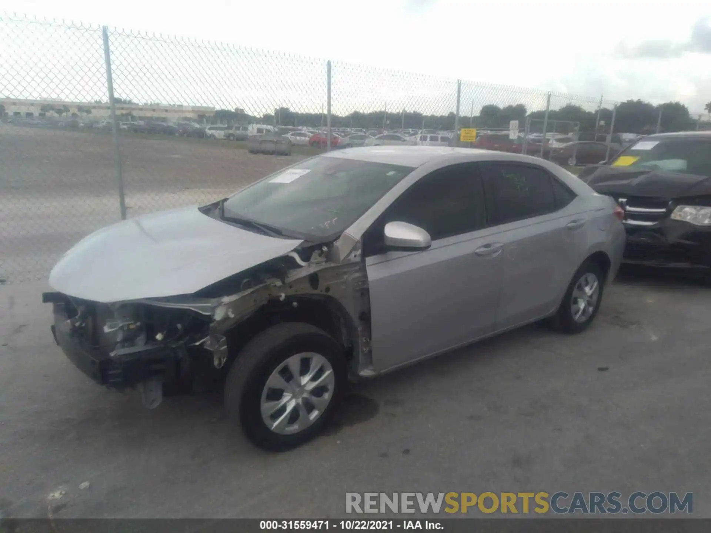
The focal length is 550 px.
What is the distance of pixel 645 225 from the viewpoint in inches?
249

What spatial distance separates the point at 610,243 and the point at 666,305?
1492mm

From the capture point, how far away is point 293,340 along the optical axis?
308 centimetres

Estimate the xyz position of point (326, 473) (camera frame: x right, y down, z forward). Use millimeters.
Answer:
(-161, 1147, 3053)

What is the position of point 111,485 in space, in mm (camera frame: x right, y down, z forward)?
(-1293, 1163, 2918)

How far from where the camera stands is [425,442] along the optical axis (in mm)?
3355

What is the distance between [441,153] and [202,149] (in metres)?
3.94

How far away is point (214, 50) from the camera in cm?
634

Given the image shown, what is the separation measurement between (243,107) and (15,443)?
15.6 feet

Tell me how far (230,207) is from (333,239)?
128 centimetres

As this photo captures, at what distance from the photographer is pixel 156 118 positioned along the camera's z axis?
623 centimetres

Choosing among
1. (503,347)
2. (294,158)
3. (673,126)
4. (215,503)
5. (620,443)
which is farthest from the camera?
(673,126)

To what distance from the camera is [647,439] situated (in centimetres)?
344

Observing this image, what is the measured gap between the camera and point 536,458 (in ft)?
10.6

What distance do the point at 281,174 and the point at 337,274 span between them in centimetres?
163

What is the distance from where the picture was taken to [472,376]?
13.8 ft

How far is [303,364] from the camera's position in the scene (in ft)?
10.6

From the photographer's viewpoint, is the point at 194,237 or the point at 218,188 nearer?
the point at 194,237

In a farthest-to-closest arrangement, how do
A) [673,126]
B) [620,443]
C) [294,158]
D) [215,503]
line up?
[673,126], [294,158], [620,443], [215,503]

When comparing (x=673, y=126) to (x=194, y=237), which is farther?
(x=673, y=126)

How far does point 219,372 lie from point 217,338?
253 mm

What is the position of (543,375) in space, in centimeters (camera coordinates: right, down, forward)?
(146, 85, 427)

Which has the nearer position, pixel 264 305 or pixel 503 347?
pixel 264 305
